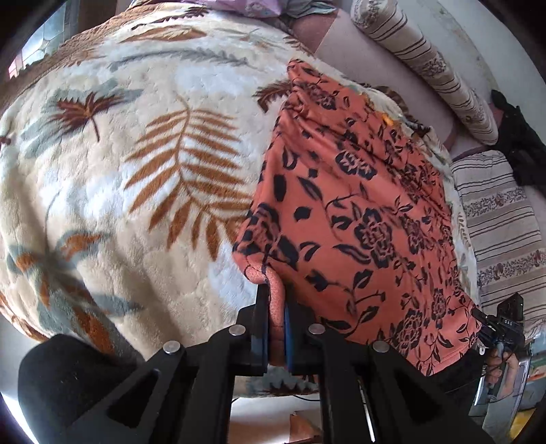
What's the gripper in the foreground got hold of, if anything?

The edge of the reddish floral fabric

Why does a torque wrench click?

It clicks to tell the user that the set torque has been reached.

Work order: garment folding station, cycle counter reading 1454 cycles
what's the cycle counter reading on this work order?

1454 cycles

the depth at point 207,404, in inches? Just the number.

1.6

Let me know the depth of point 178,160. Measure in inches. Just the number.

5.9

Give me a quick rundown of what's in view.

A reddish-orange garment with a dark floral print is spread out on a pale plush blanket with a brown and grey leaf pattern. Striped, patterned pillows or cushions sit along the upper right. Black gripper parts show at the bottom, and another black device with a hand near it is at the right edge.

Please identify which of the plush leaf-print blanket at 119,171 and the orange floral garment at 358,205 is nearest the camera.

plush leaf-print blanket

Kindly provide the distance between the plush leaf-print blanket at 119,171 and the orange floral garment at 358,205. Measure in inches. Just the number.

9.4

